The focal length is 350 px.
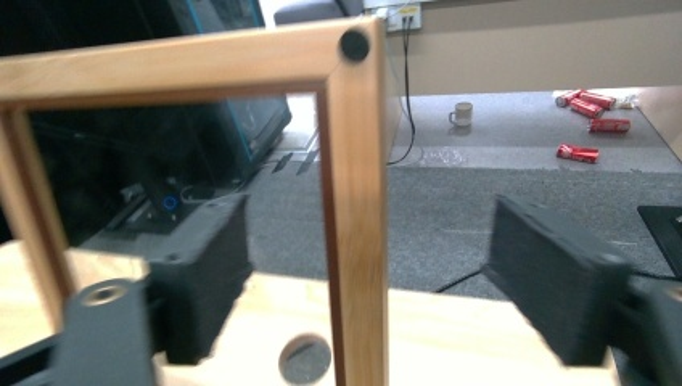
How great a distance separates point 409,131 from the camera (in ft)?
5.426

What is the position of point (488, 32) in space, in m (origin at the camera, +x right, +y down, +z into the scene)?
(0.505, -0.546, 1.188)

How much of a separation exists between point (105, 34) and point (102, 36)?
14 millimetres

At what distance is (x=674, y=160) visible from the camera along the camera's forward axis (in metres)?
1.331

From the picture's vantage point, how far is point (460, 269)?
3.709 ft

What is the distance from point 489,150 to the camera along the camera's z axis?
1.581 meters

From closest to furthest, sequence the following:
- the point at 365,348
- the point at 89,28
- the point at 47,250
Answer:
the point at 365,348 → the point at 47,250 → the point at 89,28

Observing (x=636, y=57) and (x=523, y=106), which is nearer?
(x=636, y=57)

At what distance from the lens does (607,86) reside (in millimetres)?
1204

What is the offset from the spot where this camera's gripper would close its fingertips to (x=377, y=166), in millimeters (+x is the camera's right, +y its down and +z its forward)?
(5, -16, 18)

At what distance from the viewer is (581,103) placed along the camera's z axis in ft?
5.422

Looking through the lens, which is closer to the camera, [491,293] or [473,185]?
[491,293]

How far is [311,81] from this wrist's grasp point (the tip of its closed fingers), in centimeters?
5.6

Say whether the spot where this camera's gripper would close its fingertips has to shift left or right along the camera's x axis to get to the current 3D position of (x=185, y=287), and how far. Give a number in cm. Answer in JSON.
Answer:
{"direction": "left", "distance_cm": 3.9}

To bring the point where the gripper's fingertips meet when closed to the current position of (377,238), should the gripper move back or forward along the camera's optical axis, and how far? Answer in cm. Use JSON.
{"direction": "forward", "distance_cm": 2.3}

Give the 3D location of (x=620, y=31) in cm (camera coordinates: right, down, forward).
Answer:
(87.8, -50.6, 109.0)

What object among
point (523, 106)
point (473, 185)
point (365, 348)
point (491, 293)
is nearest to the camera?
point (365, 348)

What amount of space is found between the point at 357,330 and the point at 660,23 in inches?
56.32

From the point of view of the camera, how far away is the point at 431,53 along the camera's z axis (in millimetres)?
1284

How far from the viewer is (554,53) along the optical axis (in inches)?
46.35

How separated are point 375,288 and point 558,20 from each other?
132.4cm

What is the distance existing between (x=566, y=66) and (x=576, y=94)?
653 mm

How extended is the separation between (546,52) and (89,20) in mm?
1511

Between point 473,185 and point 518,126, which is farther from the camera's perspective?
point 518,126

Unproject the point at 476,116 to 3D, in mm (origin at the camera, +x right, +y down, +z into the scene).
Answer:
(708, -395, 1810)

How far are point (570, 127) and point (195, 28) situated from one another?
1630 millimetres

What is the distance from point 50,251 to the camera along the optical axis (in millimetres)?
208
